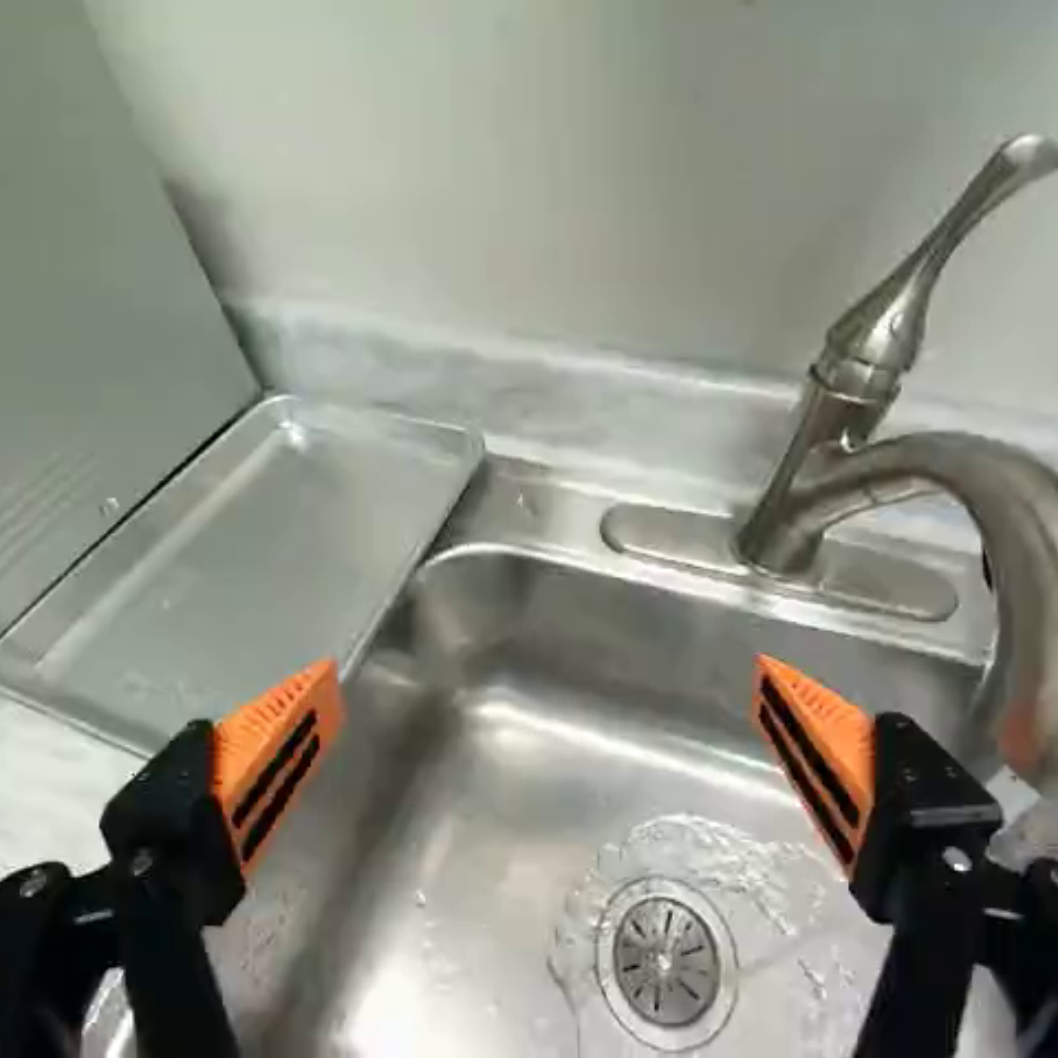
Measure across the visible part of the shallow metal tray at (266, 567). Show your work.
Physical size ≈ 32.5 cm
Edge pixels: (89, 728), (426, 424)
Size in the image = √((426 − 89)² + (728 − 424)²) = 454 px
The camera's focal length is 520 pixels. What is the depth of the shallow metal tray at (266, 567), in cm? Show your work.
Distance = focal length × physical size ÷ size in the image = 520 × 32.5 ÷ 454 = 37.2 cm
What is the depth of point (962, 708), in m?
0.359
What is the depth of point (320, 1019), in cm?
37.6
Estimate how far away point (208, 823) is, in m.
0.112
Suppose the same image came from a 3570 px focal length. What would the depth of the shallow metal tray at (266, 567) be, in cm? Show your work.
Distance = focal length × physical size ÷ size in the image = 3570 × 32.5 ÷ 454 = 255.6 cm
